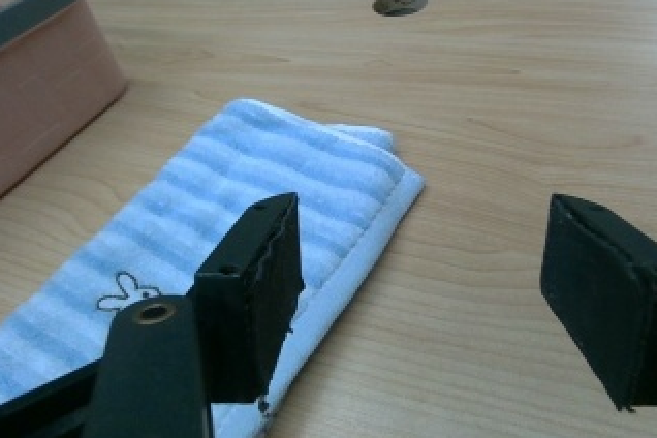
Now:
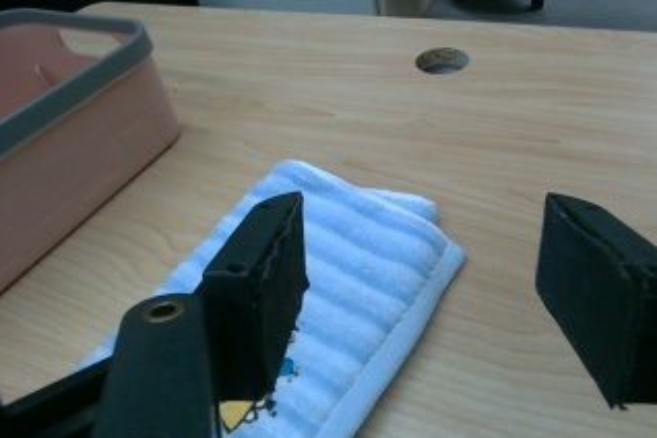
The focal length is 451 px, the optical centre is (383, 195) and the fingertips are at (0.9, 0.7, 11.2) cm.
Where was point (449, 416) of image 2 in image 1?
[408, 336]
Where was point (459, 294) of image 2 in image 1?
[418, 220]
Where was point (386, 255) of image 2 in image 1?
[340, 184]
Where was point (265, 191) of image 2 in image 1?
[213, 130]
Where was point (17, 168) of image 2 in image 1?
out of view
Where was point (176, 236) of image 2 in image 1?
[122, 186]
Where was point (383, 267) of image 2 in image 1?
[337, 196]
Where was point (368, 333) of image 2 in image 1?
[322, 259]
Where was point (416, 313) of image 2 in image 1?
[372, 237]
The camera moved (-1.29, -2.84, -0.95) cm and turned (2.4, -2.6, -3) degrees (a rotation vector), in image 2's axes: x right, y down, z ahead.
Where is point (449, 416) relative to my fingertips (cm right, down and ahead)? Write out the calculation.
In image 1: (408, 336)
Lens distortion: small
Corrected for the turn = (408, 336) rotated by (-2.4, 2.6, 3) degrees = (421, 359)
Shift in y = 359 - 416 = -57 px
Pixels from centre = 359 - 195 = 164 px
Depth = (focal length × move down - pixels from centre × move ahead) / shift = (451 × (-2.84) - 164 × (-0.95)) / (-57) = (-1280.84 - (-155.8)) / (-57) = -1125.04 / (-57) = 19.7 cm
Right of the camera = (x - centre x) × depth / focal length = (449 - 383) × 19.7 / 451 = 2.9 cm
Down from the camera = (y - centre y) × depth / focal length = (416 - 195) × 19.7 / 451 = 9.7 cm
From the fingertips = (right, down, depth) - fingertips = (2.9, 9.7, 19.7) - (0.9, 0.7, 11.2) = (2.0, 9.0, 8.5) cm
Between the fingers? no
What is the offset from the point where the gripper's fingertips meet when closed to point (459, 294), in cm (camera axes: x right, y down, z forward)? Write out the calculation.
In image 1: (418, 220)
Lens distortion: small
Corrected for the turn = (418, 220) rotated by (-2.4, 2.6, 3) degrees = (437, 242)
Shift in y = 242 - 294 = -52 px
Pixels from centre = 242 - 195 = 47 px
Depth = (focal length × move down - pixels from centre × move ahead) / shift = (451 × (-2.84) - 47 × (-0.95)) / (-52) = (-1280.84 - (-44.65)) / (-52) = -1236.19 / (-52) = 23.8 cm
Right of the camera = (x - centre x) × depth / focal length = (459 - 383) × 23.8 / 451 = 4.0 cm
Down from the camera = (y - centre y) × depth / focal length = (294 - 195) × 23.8 / 451 = 5.2 cm
From the fingertips = (right, down, depth) - fingertips = (4.0, 5.2, 23.8) - (0.9, 0.7, 11.2) = (3.1, 4.5, 12.6) cm
Between the fingers? no
